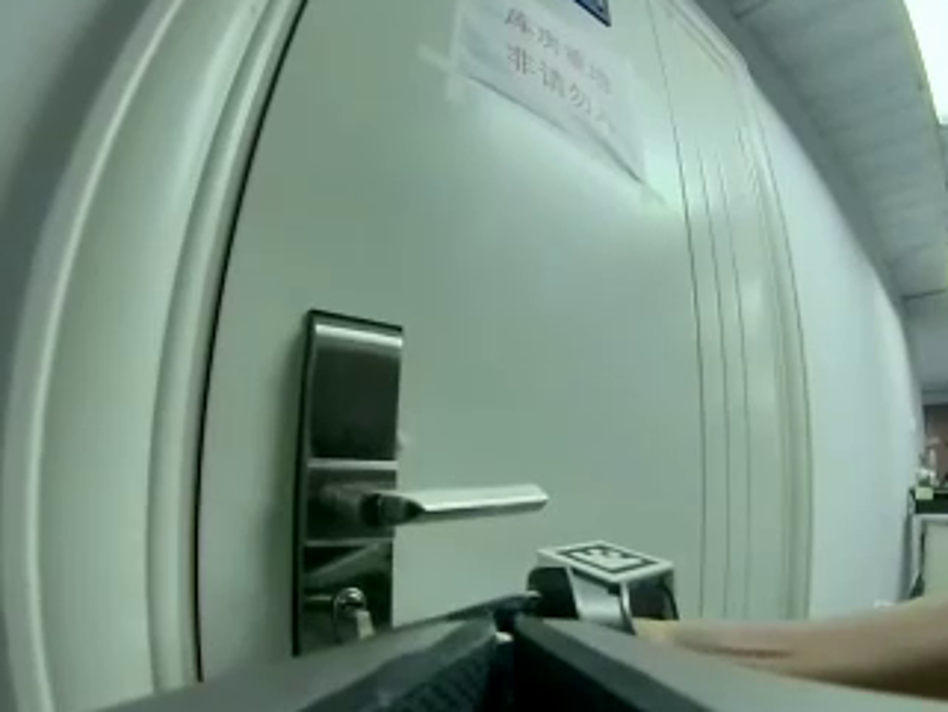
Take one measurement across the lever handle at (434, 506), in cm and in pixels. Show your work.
Real span ≈ 13.9 cm
Edges: (329, 506), (541, 506)
Span in pixels = 541 - 329 = 212 px
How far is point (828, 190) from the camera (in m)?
1.217
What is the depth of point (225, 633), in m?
0.227
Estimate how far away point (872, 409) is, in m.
1.189
